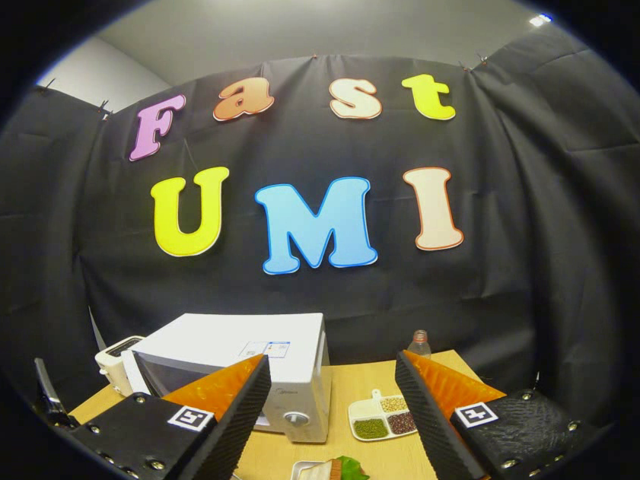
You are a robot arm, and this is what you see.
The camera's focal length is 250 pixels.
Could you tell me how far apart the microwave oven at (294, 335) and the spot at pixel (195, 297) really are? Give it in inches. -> 17.2 inches
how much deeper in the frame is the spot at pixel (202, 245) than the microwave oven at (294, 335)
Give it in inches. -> 9.5 inches
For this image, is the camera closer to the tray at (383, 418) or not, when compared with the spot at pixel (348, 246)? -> Yes
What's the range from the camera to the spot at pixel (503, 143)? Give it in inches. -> 25.2 inches
